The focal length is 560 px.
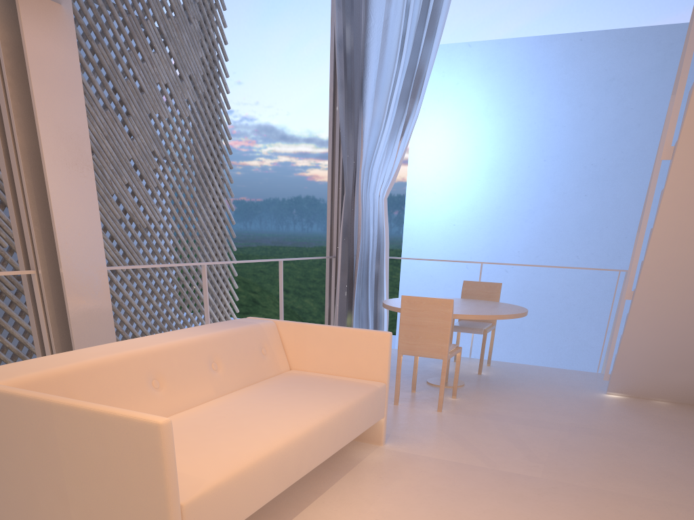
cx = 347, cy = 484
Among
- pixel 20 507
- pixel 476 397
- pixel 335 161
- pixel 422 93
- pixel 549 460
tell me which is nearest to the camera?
pixel 20 507

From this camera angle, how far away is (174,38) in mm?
3984

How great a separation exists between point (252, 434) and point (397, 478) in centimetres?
49

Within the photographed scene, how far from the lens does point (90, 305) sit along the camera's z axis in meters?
1.54

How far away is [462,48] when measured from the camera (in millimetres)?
7635

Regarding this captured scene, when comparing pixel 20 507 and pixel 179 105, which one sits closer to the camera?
pixel 20 507

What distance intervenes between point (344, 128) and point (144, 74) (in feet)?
6.86

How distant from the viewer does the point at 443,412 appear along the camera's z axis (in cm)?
212

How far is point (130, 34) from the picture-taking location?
3.67m

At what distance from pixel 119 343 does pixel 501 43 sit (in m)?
8.67

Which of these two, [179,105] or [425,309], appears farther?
[179,105]

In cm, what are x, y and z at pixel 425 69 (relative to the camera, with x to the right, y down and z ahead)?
(36, -190, 256)

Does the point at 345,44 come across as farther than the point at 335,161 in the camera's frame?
No

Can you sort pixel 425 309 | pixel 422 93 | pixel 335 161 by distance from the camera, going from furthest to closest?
pixel 335 161
pixel 422 93
pixel 425 309

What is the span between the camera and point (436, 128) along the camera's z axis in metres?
8.12

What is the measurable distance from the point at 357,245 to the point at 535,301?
20.6ft

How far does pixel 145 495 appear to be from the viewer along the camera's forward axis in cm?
87

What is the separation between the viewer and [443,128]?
318 inches

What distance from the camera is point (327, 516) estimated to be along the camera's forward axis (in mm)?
1304

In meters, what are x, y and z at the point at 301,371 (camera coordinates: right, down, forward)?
(-0.14, -0.35, 1.75)

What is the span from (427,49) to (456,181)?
21.0 feet

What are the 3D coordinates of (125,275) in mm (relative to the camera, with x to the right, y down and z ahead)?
(-1547, -1457, 3900)

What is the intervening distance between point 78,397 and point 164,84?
401 cm
